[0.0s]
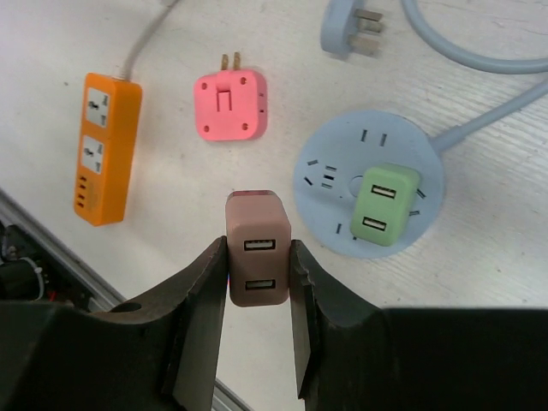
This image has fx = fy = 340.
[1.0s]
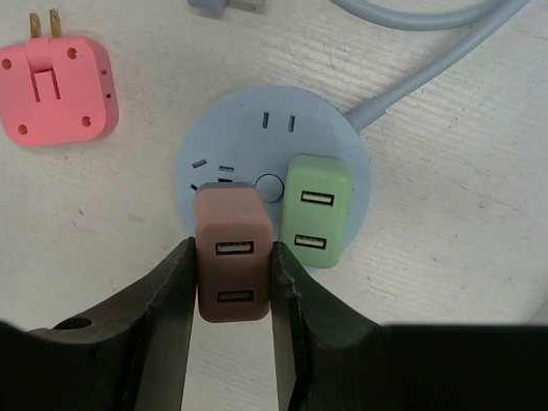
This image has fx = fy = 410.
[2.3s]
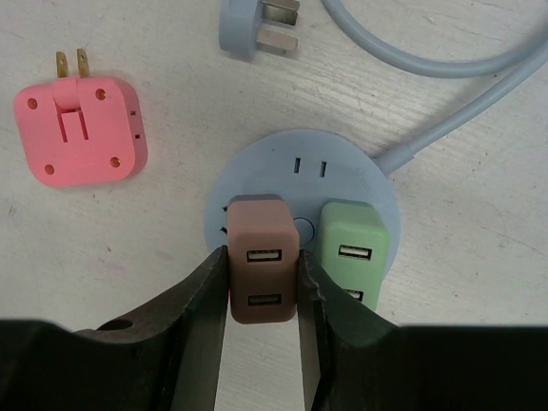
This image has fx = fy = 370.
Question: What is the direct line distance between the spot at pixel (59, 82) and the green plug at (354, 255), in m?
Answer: 0.178 meters

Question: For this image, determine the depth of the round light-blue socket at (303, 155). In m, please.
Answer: 0.182 meters

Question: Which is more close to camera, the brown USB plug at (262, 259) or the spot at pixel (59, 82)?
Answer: the brown USB plug at (262, 259)

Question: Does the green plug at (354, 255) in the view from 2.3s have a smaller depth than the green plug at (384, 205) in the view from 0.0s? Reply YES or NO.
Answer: YES

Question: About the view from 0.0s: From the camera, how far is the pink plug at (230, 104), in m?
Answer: 0.279 meters

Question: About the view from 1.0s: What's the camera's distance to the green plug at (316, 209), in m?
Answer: 0.161 meters

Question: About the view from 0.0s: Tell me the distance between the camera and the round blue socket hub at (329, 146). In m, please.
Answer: 0.231 meters

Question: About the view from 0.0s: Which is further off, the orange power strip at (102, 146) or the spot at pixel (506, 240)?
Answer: the orange power strip at (102, 146)

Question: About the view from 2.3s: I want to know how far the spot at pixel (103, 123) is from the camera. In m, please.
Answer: 0.202 meters

